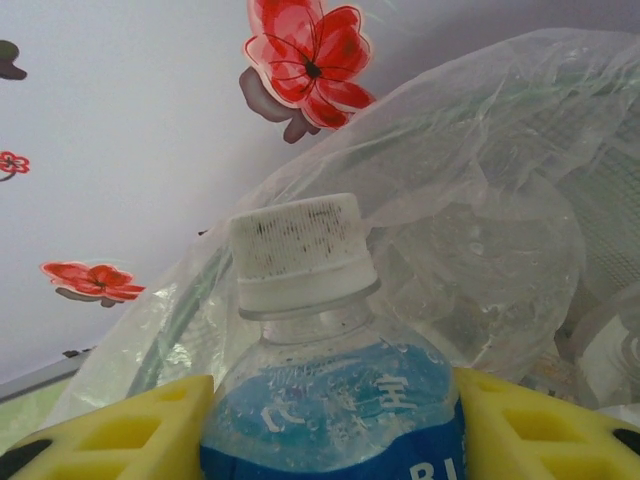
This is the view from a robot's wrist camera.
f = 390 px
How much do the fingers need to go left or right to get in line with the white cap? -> left by 0.6 cm
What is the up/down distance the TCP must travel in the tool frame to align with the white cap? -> up by 3.5 cm
